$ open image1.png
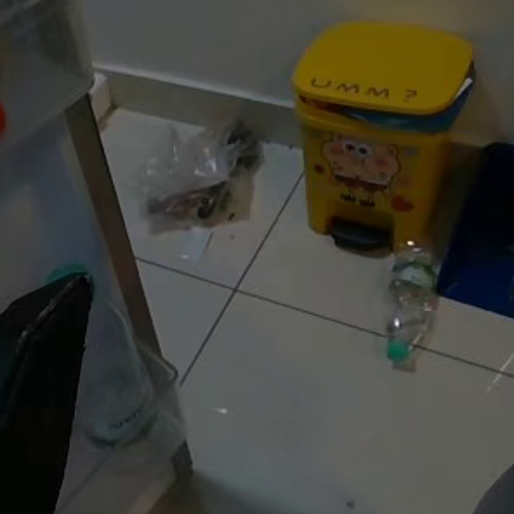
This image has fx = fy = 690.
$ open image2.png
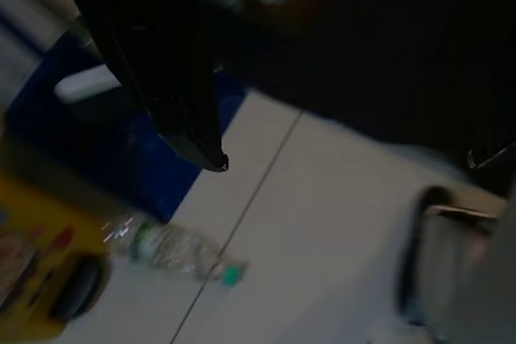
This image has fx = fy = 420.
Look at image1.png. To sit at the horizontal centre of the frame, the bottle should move left.
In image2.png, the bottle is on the left.
